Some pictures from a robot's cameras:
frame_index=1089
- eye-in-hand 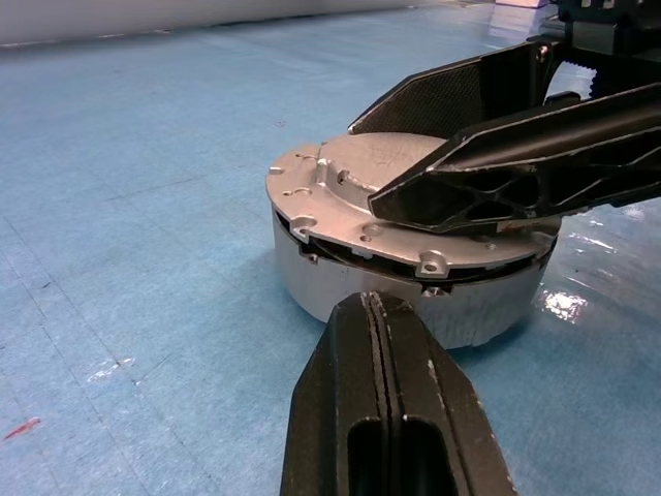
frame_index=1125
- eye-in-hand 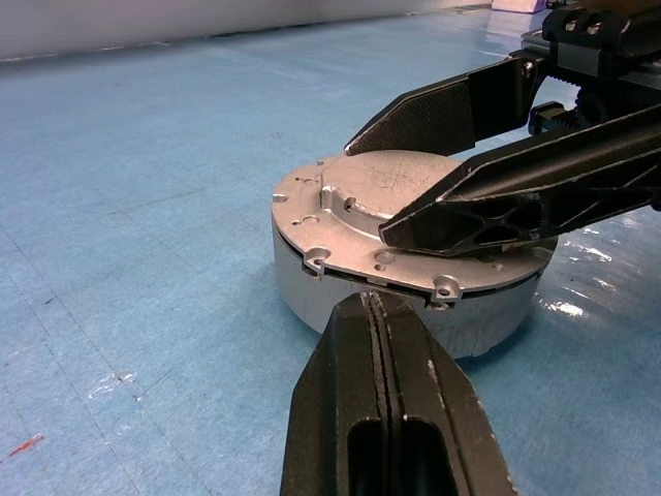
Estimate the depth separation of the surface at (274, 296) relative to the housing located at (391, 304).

6.6 centimetres

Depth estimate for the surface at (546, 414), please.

11.7 centimetres

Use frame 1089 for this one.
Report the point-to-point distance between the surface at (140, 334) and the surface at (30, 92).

29.5 centimetres

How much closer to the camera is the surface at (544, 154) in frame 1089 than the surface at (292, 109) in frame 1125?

25.1 centimetres

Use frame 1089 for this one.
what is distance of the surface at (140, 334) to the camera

12.8 centimetres

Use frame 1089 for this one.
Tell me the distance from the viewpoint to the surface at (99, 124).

26.9 centimetres

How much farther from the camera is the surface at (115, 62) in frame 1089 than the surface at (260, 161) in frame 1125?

14.8 centimetres

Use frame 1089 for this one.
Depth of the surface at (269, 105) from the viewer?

31.1 centimetres

